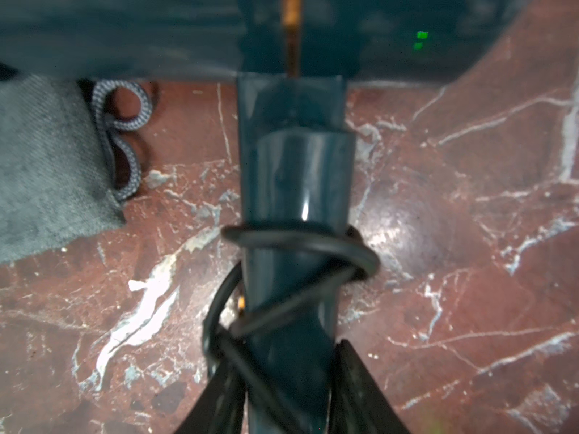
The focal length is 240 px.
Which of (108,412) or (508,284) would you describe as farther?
(108,412)

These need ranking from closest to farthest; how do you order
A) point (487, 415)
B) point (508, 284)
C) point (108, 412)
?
1. point (508, 284)
2. point (487, 415)
3. point (108, 412)

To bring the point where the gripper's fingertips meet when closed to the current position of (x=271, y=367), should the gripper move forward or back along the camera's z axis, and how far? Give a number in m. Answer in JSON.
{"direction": "back", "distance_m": 0.021}

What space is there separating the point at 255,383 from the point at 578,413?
172 millimetres

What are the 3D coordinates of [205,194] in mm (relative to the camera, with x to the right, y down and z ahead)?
(-38, -10, 109)

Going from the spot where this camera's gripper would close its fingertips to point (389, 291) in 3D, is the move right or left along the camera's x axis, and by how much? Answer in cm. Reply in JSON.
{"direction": "right", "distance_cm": 4.6}

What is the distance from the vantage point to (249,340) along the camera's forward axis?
7.6 cm

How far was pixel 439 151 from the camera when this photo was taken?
97 mm

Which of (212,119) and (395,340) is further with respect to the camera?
(395,340)

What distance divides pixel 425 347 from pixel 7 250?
193mm

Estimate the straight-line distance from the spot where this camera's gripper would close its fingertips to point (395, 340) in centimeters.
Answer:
5.9

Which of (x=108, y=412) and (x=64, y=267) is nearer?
(x=64, y=267)

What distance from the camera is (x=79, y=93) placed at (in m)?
0.09

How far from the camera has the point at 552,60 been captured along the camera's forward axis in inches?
3.39

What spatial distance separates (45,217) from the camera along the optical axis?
9.6 cm

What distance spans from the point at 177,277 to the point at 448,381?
147mm

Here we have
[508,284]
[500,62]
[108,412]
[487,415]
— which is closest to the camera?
[500,62]

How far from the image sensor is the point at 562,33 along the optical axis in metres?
0.08

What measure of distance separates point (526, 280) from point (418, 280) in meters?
0.05

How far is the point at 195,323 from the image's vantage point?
129 mm

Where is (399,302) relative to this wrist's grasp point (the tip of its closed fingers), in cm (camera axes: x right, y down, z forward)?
(5.2, -1.1, 2.1)

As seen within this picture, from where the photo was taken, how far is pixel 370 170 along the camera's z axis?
0.10 meters

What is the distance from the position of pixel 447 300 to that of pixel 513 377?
55mm

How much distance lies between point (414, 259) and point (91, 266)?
0.518ft

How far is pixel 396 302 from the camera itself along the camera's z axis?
0.12 metres

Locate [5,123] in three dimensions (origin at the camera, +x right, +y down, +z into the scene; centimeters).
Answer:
(-10.7, -3.3, 9.2)

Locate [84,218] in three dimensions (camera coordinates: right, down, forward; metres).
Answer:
(-0.080, 0.001, 0.095)
